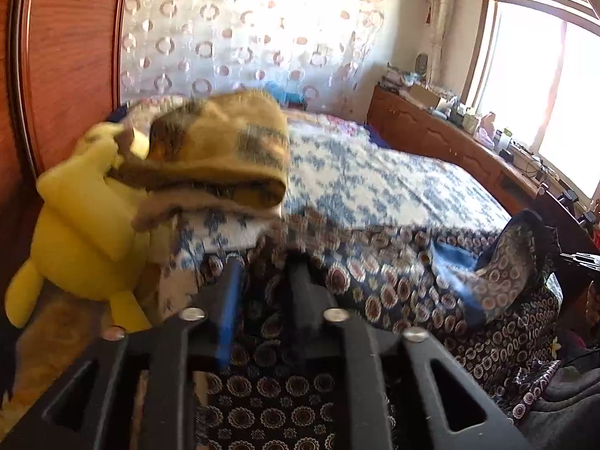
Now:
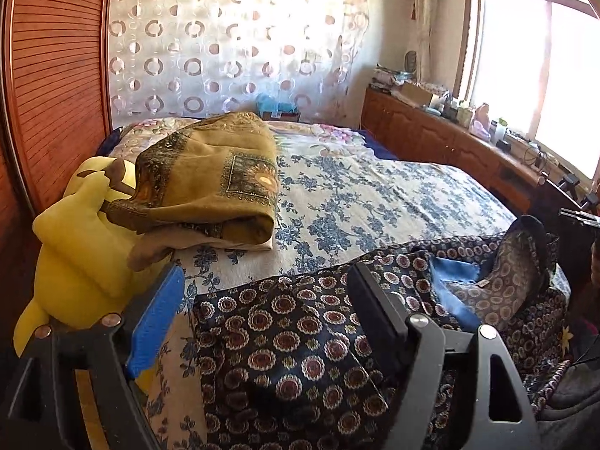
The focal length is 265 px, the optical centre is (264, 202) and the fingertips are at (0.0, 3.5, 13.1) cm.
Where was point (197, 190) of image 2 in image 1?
[212, 151]
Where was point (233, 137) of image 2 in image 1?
[247, 109]
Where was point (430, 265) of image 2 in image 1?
[431, 246]
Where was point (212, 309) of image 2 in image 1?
[220, 266]
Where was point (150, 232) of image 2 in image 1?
[160, 190]
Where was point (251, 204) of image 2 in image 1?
[265, 168]
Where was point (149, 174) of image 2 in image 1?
[164, 135]
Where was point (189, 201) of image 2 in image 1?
[204, 159]
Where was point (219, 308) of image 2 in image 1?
[227, 267]
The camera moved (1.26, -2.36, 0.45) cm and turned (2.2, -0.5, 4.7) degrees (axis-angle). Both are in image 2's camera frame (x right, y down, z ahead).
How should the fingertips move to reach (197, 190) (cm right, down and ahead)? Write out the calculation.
Same point in image 1: (212, 151)
Lens distortion: small
Without the rotation = (212, 151) rotated by (-2.2, 0.5, -4.7) degrees = (211, 166)
Disparity in y = 166 − 190 = -24 px
Pixels from centre = 166 − 202 = -36 px
Depth = (focal length × move down − pixels from centre × move ahead) / disparity = (265 × (-2.36) − (-36) × 0.45) / (-24) = (-625.4 − (-16.2)) / (-24) = -609.2 / (-24) = 25.4 cm
Right of the camera = (x − centre x) × depth / focal length = (197 − 264) × 25.4 / 265 = -6.4 cm
Down from the camera = (y − centre y) × depth / focal length = (190 − 202) × 25.4 / 265 = -1.2 cm
From the fingertips = (right, down, depth) − fingertips = (-6.4, -1.2, 25.4) − (0.0, 3.5, 13.1) = (-6.4, -4.7, 12.3) cm
Between the fingers? no
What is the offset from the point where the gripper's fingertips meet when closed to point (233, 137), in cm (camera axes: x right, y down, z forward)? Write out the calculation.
Same point in image 1: (247, 109)
Lens distortion: too large to triangulate
Depth ≈ 34.8 cm
Right of the camera ≈ -4.2 cm
Down from the camera ≈ -8.8 cm
From the fingertips = (right, down, depth) − fingertips = (-4.2, -8.8, 34.8) − (0.0, 3.5, 13.1) = (-4.2, -12.3, 21.7) cm
Between the fingers? no
